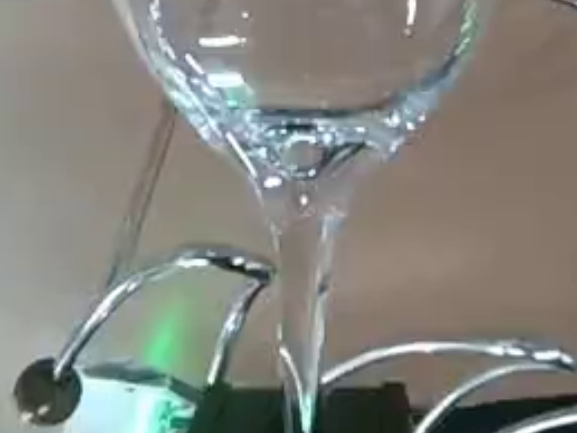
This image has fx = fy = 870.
Point x=394, y=231 appears at a camera distance of 67 cm.
Point x=535, y=14 appears at a camera distance of 43 cm.
Point x=508, y=39 appears at a camera distance of 45 cm.
Point x=477, y=248 appears at a camera distance of 67 cm.
